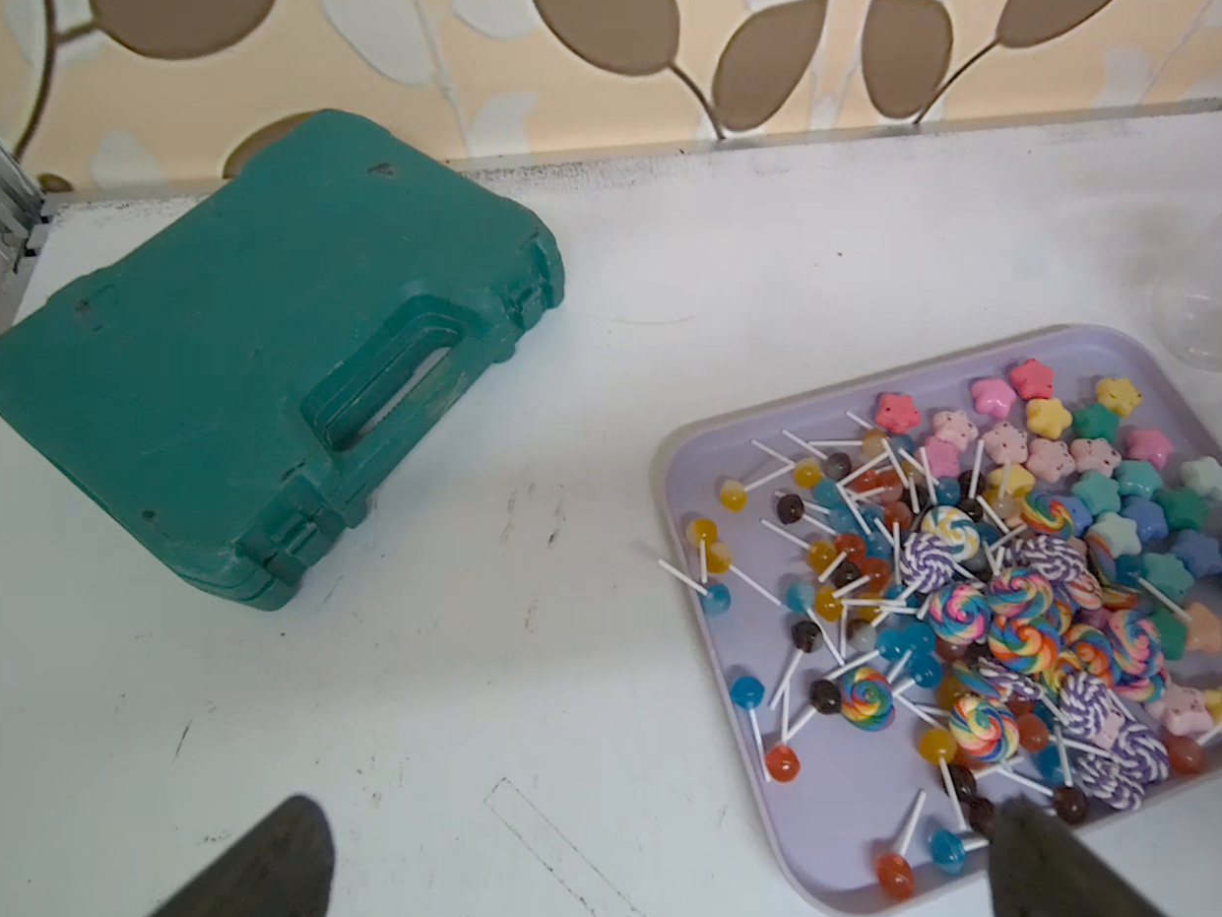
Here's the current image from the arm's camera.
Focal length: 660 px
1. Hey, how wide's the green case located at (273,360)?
23.9cm
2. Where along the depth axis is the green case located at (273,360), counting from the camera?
32.4cm
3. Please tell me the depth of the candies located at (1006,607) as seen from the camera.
30.5cm
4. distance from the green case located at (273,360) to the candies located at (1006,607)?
36.7cm
